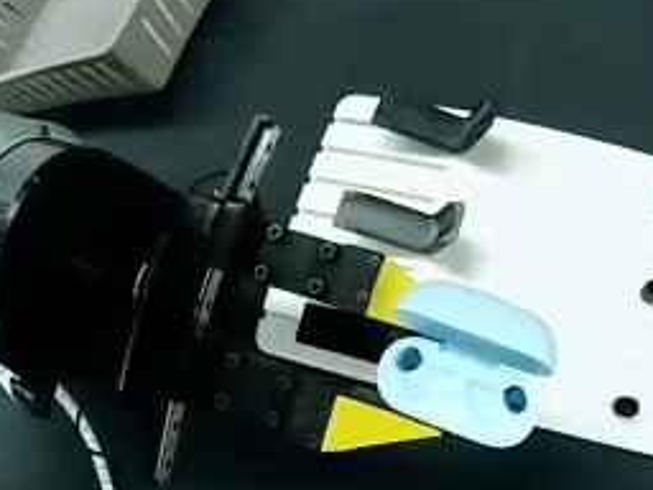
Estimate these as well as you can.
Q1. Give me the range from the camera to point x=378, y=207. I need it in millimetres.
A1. 268 mm

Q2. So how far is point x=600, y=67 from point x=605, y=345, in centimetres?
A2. 17.6 cm

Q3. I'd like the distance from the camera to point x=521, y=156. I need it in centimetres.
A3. 27.8 cm

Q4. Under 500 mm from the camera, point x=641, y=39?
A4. yes

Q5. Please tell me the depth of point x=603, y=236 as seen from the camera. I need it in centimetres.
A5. 24.9 cm

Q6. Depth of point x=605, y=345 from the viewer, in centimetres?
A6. 23.2 cm

